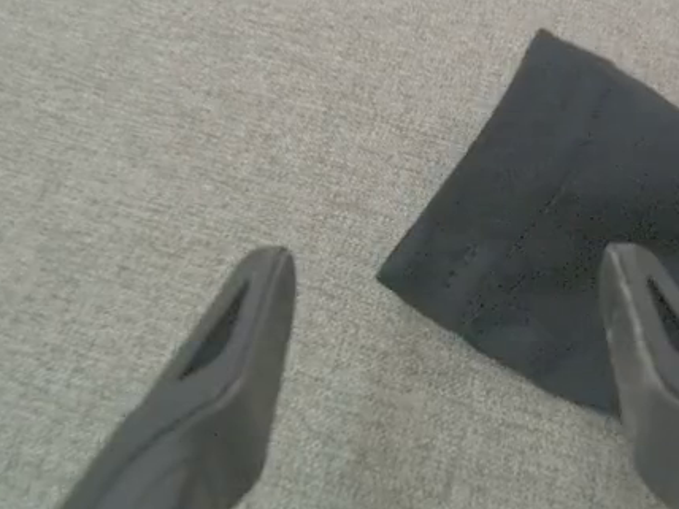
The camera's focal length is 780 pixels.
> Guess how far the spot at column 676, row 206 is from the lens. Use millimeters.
165 mm.
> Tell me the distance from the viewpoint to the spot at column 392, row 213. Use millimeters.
183 mm.
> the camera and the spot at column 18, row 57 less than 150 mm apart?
Nope.
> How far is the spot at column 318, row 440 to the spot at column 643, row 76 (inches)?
5.6 in.
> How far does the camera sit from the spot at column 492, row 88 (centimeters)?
20.9 cm.
